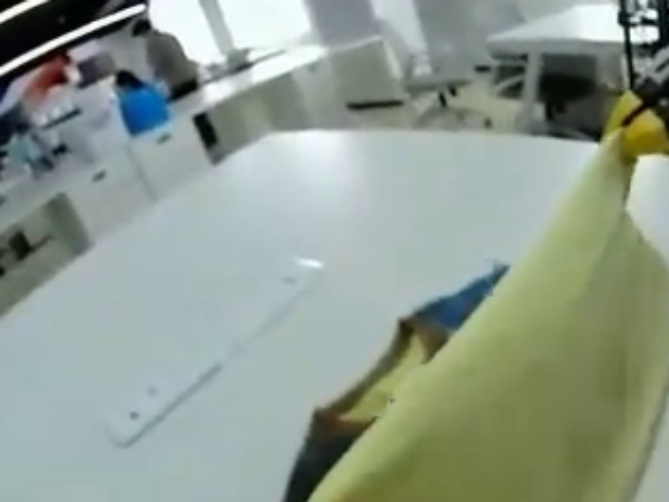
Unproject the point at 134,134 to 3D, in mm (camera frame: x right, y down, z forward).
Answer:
(-1076, -673, 2279)

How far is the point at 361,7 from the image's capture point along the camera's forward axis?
3.76 metres

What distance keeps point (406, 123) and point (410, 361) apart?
313.5cm

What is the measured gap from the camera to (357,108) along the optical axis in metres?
3.71

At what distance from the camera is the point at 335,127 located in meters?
3.14

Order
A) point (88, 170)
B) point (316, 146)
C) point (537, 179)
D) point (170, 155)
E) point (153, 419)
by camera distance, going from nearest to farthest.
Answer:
point (153, 419)
point (537, 179)
point (316, 146)
point (88, 170)
point (170, 155)

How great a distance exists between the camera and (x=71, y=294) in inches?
28.23

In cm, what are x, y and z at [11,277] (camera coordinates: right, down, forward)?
(-285.6, 13.1, 332.3)

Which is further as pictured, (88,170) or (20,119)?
(20,119)

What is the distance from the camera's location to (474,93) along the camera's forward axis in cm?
294.8

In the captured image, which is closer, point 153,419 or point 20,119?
point 153,419

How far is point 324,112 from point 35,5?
3.68 metres

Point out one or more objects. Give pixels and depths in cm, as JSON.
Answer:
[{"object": "long white strip", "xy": [215, 357], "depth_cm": 44.5}, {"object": "white table", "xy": [31, 458], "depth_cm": 38.1}]

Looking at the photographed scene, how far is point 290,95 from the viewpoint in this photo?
2.92 m

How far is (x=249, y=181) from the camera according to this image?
90.2 centimetres

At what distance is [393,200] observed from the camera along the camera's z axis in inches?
25.02

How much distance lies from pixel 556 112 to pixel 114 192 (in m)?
2.44

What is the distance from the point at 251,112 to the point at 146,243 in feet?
8.69
